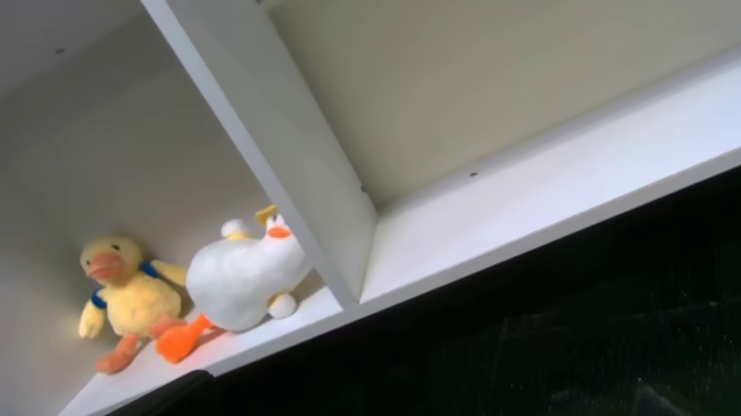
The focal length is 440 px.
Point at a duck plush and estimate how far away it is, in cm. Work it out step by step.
Pixel: (137, 299)
Opposite edges: (131, 360), (133, 241)
Apparent size = sqrt((133 - 131)^2 + (360 - 241)^2) = 119 px
True size: about 12.6 cm
Distance from the camera = focal length * true size / apparent size = 440 * 12.6 / 119 = 46.6 cm
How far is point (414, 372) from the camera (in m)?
0.382
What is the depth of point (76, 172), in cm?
45.3
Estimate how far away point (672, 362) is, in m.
0.282
